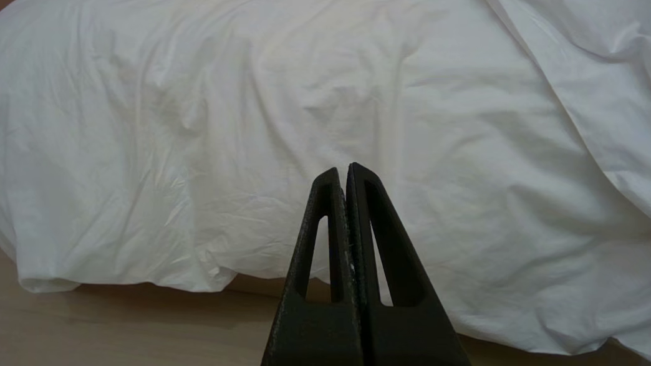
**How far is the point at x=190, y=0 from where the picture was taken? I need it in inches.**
About 23.8 in.

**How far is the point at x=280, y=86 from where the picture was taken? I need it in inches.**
About 19.2 in.

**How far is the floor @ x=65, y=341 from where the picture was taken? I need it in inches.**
About 32.0 in.

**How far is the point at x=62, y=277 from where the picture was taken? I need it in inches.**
About 23.7 in.

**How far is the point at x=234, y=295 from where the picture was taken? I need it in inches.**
About 34.5 in.

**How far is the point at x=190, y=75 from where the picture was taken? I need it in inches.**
About 21.2 in.

